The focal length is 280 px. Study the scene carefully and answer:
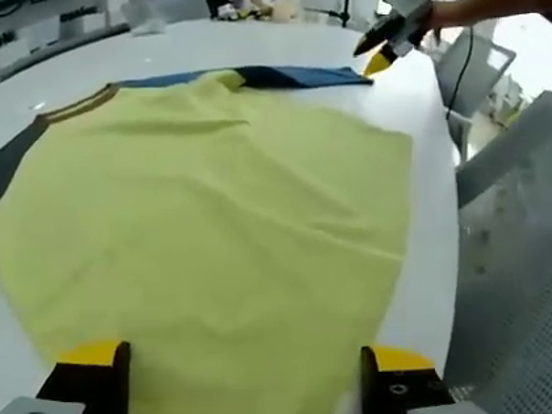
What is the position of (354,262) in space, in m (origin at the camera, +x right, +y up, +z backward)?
(0.047, -0.033, -0.162)

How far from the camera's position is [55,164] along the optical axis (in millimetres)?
193

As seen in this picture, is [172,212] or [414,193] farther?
[414,193]

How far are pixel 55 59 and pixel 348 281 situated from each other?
1.02m

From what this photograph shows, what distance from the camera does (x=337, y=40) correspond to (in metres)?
0.93

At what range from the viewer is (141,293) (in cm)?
12.7

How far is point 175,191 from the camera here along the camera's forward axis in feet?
0.61

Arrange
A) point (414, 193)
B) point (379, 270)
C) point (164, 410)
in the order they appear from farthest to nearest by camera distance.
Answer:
point (414, 193) > point (379, 270) > point (164, 410)

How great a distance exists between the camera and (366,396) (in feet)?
0.28

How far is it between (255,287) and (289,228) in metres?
0.05

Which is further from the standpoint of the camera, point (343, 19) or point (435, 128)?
point (343, 19)

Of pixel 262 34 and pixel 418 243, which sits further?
pixel 262 34

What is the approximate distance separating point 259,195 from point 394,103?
341 mm

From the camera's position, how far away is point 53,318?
0.10 metres

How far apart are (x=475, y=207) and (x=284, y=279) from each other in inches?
9.46

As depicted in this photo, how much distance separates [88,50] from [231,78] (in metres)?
0.70

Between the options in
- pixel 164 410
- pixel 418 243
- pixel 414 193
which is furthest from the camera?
pixel 414 193

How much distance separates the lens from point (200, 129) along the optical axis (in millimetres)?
253

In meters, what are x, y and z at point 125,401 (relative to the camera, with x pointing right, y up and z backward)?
(-0.055, -0.073, -0.075)

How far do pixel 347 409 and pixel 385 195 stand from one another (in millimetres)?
163

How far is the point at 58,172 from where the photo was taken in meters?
0.19

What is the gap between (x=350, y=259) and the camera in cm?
16.3

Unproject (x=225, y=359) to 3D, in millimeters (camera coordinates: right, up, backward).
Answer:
(-22, -68, -111)
